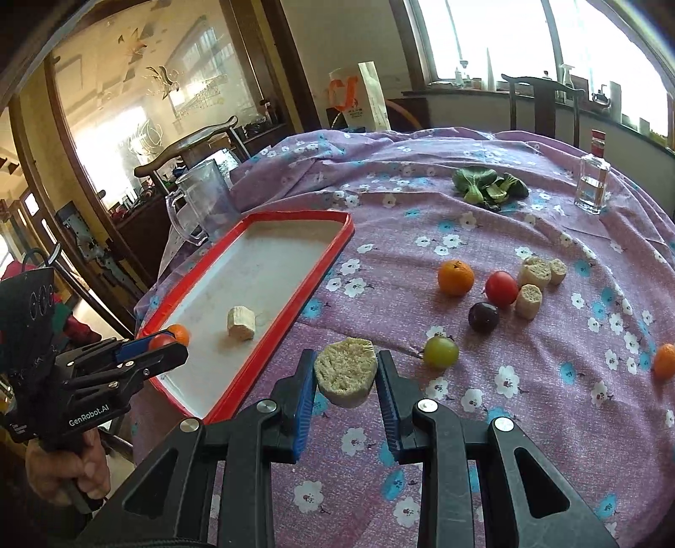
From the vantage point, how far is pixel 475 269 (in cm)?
25.0

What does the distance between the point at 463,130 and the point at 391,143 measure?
27.9 cm

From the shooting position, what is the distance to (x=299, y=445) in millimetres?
71

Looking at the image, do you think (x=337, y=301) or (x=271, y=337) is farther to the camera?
(x=337, y=301)

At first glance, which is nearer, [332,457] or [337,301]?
[332,457]

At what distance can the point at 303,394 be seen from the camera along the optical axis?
89mm

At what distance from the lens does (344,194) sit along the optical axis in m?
0.415

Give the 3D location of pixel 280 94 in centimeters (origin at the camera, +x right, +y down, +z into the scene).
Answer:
(-40.1, -125.7, 128.4)

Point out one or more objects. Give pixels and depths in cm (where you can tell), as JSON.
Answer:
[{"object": "green fruit", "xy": [441, 352], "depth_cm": 18.0}, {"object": "small glass bottle", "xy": [593, 185]}, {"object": "dark plum", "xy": [483, 316], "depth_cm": 19.2}, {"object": "tray", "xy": [329, 252], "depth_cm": 29.1}, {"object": "red tomato", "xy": [500, 289], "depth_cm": 20.2}]

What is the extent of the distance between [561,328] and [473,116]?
59.74 inches

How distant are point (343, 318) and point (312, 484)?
0.502 ft

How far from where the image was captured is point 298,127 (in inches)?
62.85

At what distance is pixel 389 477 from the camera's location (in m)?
0.142

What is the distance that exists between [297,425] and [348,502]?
12.2 cm

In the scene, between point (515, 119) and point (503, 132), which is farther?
point (515, 119)

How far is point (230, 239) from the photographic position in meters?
0.399

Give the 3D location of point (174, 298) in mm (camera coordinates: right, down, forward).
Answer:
(-246, 12, 323)

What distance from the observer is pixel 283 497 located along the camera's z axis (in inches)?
5.67
